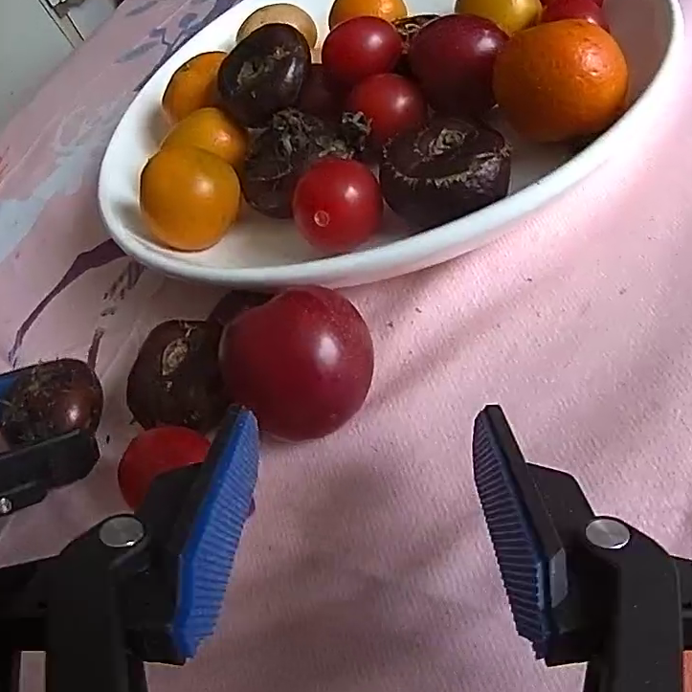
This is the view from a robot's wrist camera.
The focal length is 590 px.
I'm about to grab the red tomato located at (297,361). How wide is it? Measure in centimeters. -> 4.0 centimeters
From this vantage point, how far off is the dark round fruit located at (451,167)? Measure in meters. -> 0.169 meters
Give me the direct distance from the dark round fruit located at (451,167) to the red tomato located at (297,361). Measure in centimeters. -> 7.2 centimeters
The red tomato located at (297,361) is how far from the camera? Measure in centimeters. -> 14.1 centimeters
